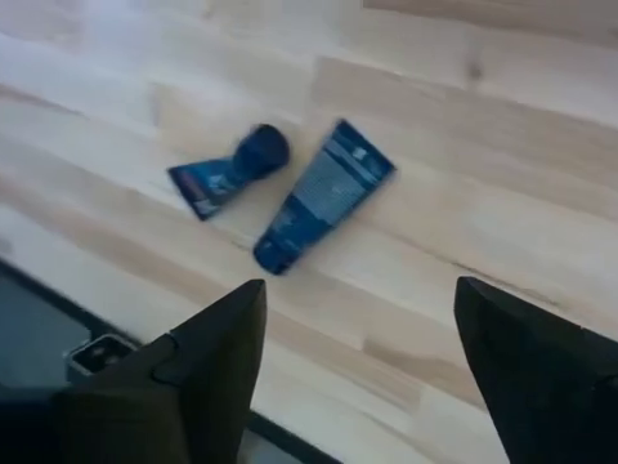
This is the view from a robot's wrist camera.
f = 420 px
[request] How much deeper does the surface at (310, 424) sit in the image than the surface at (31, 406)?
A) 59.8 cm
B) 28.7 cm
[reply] B
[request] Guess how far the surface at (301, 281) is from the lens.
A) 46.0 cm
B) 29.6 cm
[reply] B
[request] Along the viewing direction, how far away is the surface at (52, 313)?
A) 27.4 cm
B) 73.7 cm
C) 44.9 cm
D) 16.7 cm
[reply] C
